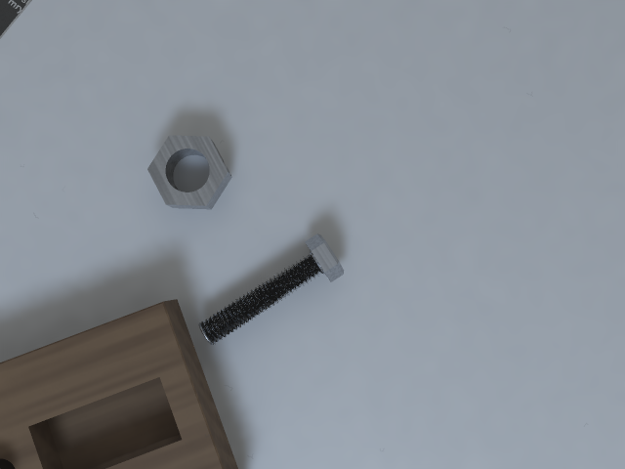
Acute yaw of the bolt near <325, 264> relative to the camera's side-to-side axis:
33°
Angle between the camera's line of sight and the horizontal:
87°
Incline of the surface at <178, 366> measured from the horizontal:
0°
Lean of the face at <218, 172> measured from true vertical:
90°
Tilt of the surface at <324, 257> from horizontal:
1°
